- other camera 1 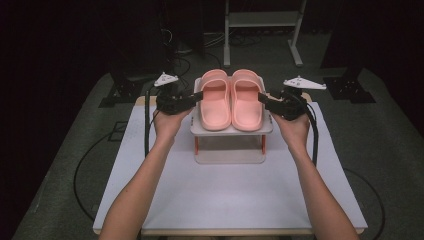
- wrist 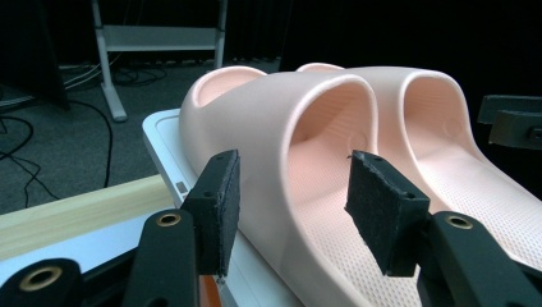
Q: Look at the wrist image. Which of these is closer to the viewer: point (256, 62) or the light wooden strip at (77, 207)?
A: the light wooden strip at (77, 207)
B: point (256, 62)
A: A
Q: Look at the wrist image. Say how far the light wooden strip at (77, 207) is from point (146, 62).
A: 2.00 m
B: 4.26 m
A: A
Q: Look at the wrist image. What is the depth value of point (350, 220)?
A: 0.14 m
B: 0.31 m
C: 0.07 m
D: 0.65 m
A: A
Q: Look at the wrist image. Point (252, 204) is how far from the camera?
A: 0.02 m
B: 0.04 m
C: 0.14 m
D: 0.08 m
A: C
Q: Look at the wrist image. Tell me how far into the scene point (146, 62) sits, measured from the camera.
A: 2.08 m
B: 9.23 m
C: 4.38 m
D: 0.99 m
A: A
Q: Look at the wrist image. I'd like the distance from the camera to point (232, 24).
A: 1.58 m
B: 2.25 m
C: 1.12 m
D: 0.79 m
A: B
